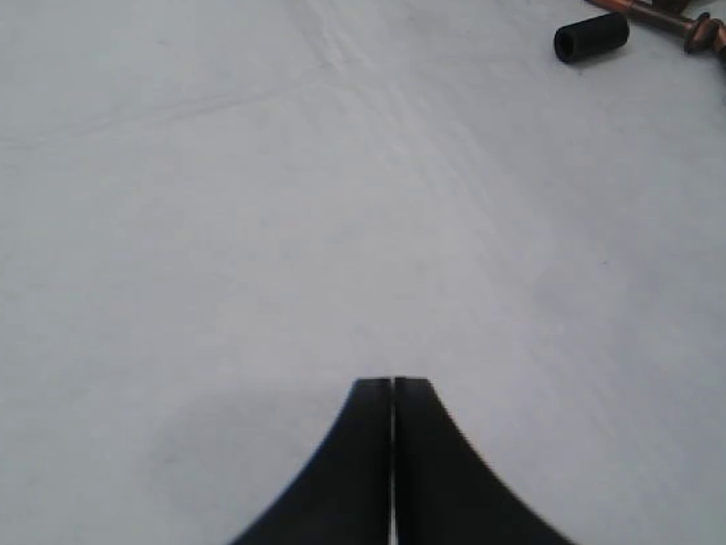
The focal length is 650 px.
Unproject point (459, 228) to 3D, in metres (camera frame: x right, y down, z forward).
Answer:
(0.039, -0.018, 0.262)

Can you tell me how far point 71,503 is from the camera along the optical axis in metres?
0.196

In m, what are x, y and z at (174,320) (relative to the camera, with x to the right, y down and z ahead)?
(-0.066, 0.017, 0.233)

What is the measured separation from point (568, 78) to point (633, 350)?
15.5 cm

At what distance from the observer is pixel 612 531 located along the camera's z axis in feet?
0.640

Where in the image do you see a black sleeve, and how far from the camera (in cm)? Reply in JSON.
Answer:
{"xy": [590, 37], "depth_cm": 32.2}

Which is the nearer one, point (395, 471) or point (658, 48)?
point (395, 471)

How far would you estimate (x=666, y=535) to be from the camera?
0.639 ft

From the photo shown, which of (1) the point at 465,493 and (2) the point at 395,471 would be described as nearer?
(1) the point at 465,493

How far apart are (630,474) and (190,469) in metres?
0.136

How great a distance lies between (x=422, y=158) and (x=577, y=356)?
0.358ft

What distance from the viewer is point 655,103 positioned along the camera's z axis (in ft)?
1.027

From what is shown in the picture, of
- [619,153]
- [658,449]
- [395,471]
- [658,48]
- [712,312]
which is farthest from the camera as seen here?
[658,48]

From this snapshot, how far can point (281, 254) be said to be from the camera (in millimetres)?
251

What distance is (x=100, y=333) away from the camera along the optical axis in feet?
0.750

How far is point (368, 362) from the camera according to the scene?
0.225 metres

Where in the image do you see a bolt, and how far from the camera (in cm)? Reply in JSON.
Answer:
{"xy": [650, 17], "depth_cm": 34.7}

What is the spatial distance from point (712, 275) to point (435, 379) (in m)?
0.121

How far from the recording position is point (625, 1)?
353 mm
